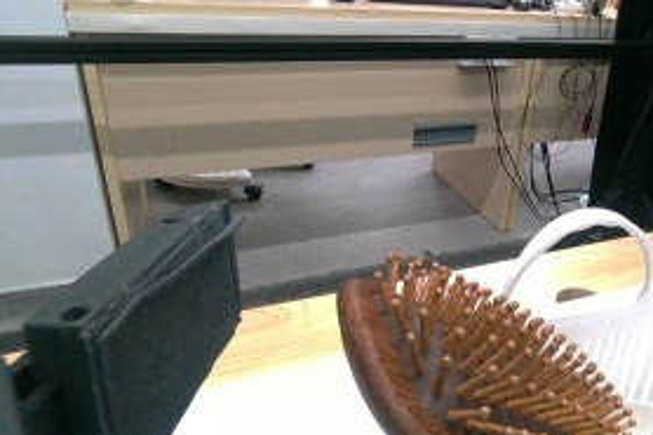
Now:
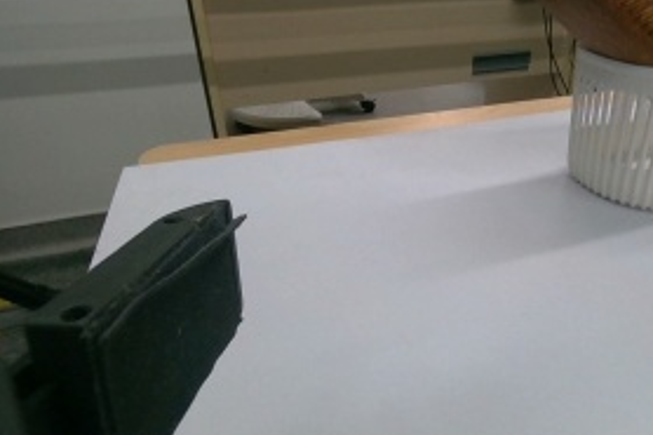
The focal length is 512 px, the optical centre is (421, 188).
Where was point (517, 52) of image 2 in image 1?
[462, 125]
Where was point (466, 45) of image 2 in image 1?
[406, 117]
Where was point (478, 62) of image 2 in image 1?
[419, 134]
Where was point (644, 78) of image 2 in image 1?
out of view
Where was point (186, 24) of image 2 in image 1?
[74, 87]
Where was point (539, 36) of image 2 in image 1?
[485, 108]
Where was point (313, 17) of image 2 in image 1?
[231, 83]
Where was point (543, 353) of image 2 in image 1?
out of view
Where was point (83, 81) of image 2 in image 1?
out of view
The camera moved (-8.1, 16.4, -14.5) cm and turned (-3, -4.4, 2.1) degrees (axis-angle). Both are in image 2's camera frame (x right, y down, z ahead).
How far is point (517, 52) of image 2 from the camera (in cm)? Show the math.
In image 1: (462, 125)
Lens distortion: small
Without the rotation = (462, 125) rotated by (3, 4.4, -2.1) degrees = (500, 95)
Shift in y = 95 - 52 = 43 px
Pixels from centre = 95 - 188 = -93 px
Depth = (focal length × move down - pixels from centre × move ahead) / shift = (512 × 16.4 - (-93) × (-14.5)) / 43 = (8396.8 - 1348.5) / 43 = 7048.3 / 43 = 163.9 cm
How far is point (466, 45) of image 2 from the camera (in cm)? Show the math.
In image 1: (406, 117)
Lens distortion: small
Without the rotation = (406, 117) rotated by (3, 4.4, -2.1) degrees = (442, 89)
Shift in y = 89 - 45 = 44 px
Pixels from centre = 89 - 188 = -99 px
Depth = (focal length × move down - pixels from centre × move ahead) / shift = (512 × 16.4 - (-99) × (-14.5)) / 44 = (8396.8 - 1435.5) / 44 = 6961.3 / 44 = 158.2 cm
